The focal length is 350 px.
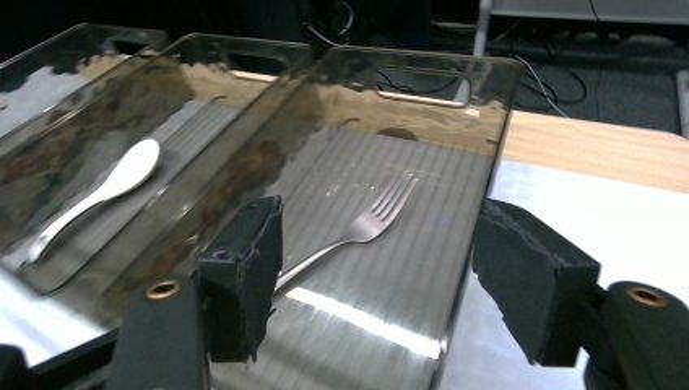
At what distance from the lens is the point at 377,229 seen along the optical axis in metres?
0.26

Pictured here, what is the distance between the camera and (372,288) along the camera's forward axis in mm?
232

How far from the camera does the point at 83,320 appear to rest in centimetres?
24.5

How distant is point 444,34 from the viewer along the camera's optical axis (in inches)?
68.97

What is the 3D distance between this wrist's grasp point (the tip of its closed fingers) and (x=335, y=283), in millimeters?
136

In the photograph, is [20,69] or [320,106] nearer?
[320,106]

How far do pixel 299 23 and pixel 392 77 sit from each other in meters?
1.18

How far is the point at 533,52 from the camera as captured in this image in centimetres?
157.2

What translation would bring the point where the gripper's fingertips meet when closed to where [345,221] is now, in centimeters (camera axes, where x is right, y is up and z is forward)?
(-0.8, -1.4, 15.8)

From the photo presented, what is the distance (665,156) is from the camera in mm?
284

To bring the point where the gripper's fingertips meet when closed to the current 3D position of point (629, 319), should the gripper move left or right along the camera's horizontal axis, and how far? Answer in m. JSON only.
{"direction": "right", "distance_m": 0.037}

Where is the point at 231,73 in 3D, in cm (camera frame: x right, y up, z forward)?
(-12.3, 13.2, 38.4)

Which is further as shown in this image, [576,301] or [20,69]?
[20,69]

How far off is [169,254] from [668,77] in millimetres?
1822

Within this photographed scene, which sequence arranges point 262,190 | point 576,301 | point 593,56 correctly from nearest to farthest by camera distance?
point 576,301 < point 262,190 < point 593,56

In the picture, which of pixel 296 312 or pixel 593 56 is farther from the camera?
pixel 593 56

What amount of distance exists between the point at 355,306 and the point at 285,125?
0.471 ft

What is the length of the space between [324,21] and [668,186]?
1498 mm

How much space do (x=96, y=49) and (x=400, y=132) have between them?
1.360ft

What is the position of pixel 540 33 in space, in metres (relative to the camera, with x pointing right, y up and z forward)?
(0.918, 0.758, 1.643)

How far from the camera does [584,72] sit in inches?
56.71

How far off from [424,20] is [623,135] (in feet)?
3.93

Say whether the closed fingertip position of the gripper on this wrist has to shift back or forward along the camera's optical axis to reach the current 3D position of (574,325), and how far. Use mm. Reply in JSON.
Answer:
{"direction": "back", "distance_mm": 44}

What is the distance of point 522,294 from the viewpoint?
3.04 inches

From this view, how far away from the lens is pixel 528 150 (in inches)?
12.10

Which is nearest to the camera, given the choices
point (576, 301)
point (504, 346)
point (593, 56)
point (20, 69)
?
point (576, 301)

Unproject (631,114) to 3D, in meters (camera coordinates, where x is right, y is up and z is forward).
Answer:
(1.025, 0.288, 1.252)
